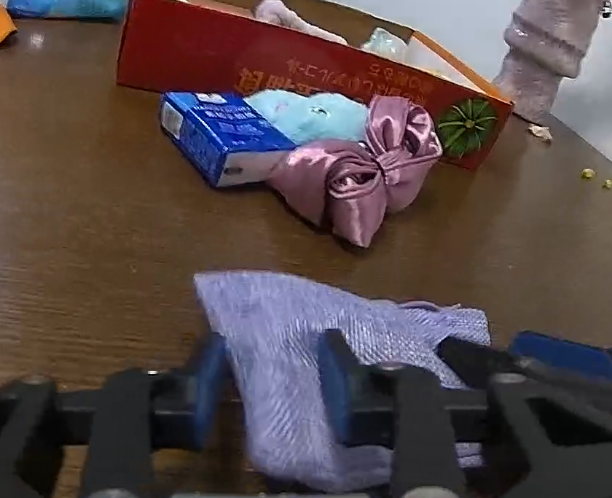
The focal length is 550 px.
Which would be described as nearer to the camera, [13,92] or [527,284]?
[13,92]

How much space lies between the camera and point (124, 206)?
252mm

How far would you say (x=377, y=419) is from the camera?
103 millimetres

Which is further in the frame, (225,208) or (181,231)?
(225,208)

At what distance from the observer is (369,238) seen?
292mm

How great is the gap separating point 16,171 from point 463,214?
303 mm

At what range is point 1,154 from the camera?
24.7 cm

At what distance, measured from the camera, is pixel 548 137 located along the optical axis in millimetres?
725

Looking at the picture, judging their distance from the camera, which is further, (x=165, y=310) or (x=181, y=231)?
(x=181, y=231)

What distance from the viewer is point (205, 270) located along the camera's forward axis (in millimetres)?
237

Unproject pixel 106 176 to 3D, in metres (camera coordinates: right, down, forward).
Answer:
(-0.103, -0.037, 0.266)

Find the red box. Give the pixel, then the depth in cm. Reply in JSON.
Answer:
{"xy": [270, 68], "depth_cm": 37.8}

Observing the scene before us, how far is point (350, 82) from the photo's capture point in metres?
0.399

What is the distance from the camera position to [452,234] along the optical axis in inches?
14.14

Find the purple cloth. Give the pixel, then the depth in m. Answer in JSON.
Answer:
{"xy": [287, 357], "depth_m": 0.169}

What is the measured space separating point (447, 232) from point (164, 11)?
0.242 m

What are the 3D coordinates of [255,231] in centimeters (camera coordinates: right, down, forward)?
(-2.6, -0.9, 27.6)

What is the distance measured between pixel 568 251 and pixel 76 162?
1.221 feet

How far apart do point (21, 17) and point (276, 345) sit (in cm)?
42.1
